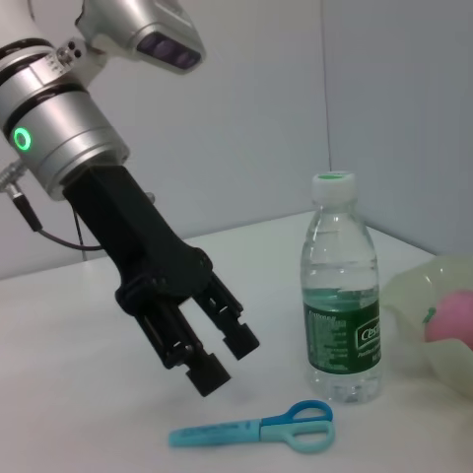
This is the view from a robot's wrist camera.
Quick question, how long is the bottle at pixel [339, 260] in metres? 0.181 metres.
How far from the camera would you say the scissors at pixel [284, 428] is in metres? 0.432 metres.
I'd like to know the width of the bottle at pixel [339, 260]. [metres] 0.059 metres.
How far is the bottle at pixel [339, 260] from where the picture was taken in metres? 0.435 metres.
